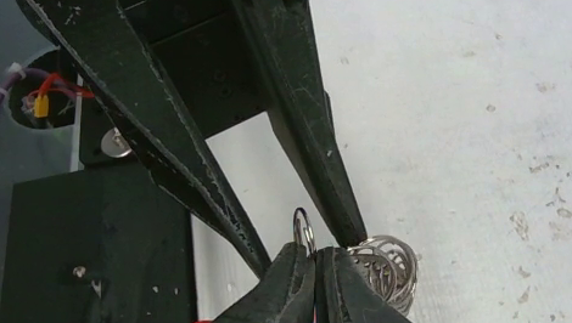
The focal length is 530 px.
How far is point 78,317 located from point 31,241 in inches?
3.00

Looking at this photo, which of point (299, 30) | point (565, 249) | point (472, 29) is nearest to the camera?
point (299, 30)

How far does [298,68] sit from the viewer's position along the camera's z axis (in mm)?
162

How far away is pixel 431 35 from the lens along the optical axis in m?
0.451

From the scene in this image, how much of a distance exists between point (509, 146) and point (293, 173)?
6.36 inches

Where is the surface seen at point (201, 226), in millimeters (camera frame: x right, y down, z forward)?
(-60, 47, 385)

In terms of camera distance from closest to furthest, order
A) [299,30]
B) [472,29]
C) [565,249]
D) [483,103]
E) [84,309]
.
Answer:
[299,30], [565,249], [84,309], [483,103], [472,29]

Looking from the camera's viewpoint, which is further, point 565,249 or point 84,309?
point 84,309

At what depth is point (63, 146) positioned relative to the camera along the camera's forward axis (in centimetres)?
44.3

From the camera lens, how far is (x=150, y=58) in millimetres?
157

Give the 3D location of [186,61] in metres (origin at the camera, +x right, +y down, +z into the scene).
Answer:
(-0.034, -0.035, 0.191)

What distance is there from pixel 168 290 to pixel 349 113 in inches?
7.54

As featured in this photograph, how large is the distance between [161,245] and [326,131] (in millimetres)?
249

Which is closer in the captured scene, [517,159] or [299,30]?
[299,30]

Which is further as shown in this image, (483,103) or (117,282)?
(483,103)

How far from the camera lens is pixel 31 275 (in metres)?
0.382

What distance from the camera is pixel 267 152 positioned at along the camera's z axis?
1.351 ft

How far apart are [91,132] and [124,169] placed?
4.7 cm

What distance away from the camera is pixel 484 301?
32.5cm

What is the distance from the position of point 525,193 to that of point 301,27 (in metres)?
0.265

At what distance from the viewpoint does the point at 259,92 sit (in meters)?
0.207

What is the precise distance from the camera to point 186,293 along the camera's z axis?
0.360m

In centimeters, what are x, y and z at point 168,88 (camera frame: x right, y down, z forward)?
(-3.4, -2.1, 15.9)
